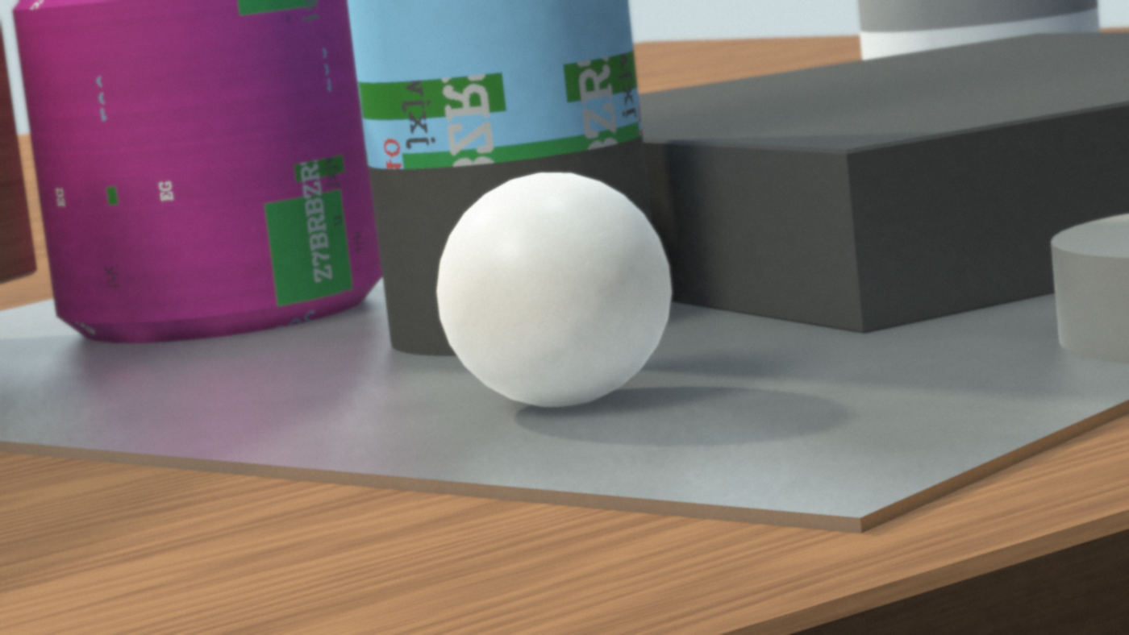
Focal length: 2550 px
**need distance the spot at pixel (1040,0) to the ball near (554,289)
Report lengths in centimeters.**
38.2

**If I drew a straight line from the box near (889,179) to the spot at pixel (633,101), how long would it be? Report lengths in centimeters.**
6.5

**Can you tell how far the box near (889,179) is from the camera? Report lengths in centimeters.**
50.7

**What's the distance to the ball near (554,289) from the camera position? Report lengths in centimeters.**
44.6

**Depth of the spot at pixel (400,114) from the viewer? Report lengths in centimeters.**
53.2

